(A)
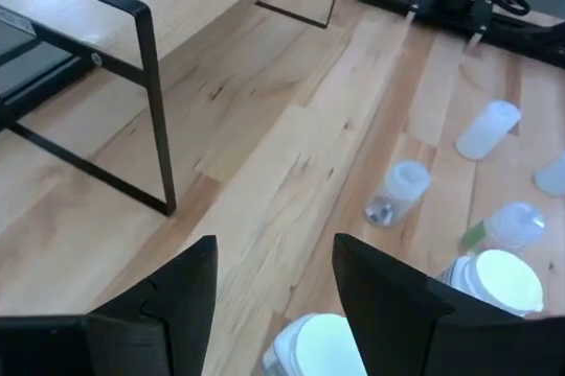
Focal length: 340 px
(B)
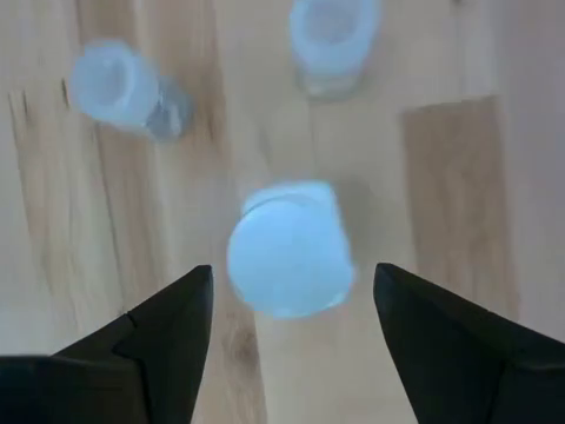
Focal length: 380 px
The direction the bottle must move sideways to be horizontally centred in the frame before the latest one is left.
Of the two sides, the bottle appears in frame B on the left.
